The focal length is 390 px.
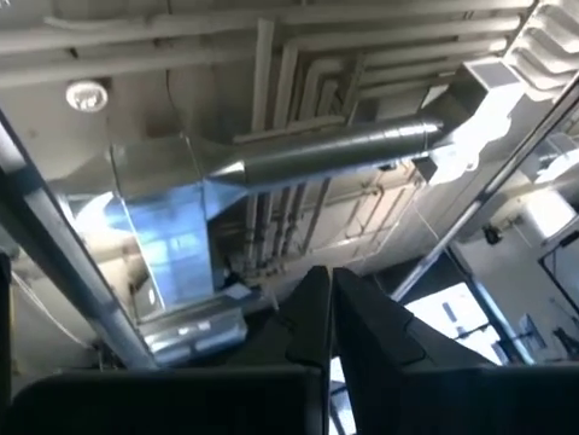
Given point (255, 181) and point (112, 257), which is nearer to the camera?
point (255, 181)

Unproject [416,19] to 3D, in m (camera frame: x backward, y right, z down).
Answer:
(-2.335, 0.769, -1.191)

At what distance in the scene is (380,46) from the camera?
243.1cm

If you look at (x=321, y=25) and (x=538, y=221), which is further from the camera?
(x=538, y=221)

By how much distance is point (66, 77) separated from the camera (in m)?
1.893

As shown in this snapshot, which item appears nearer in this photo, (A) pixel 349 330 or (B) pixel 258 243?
(A) pixel 349 330

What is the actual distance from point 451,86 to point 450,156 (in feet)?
1.851

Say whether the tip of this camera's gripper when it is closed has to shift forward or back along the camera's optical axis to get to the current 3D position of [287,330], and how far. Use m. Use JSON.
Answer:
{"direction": "back", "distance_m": 0.039}

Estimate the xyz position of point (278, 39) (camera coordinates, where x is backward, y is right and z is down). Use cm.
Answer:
(-212.9, -6.1, -96.5)

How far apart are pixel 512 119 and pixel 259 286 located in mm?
3392

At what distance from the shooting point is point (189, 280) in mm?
3521

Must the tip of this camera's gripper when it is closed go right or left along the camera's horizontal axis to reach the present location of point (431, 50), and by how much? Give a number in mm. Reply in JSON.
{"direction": "right", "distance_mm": 935}

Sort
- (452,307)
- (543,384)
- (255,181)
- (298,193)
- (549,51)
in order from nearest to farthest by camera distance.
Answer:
1. (543,384)
2. (255,181)
3. (549,51)
4. (298,193)
5. (452,307)

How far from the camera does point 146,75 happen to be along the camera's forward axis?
6.706 ft

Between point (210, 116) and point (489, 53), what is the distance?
81.90 inches

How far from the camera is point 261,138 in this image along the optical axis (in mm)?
2630

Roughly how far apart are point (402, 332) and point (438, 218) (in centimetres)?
537.7

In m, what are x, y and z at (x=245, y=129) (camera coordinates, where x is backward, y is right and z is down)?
(-2.634, -0.291, -0.583)

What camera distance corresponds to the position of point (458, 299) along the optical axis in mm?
5745

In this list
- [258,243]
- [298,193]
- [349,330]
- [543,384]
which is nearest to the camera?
[543,384]

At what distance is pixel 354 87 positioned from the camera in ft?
8.517

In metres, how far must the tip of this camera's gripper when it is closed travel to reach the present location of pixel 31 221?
1.831

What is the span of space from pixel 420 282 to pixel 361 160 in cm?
385.2

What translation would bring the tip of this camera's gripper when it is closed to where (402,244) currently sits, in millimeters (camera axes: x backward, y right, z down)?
(-5443, 1592, 367)

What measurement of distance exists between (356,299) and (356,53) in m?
2.563

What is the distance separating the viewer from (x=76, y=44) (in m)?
1.752

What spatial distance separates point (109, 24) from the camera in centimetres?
173.6
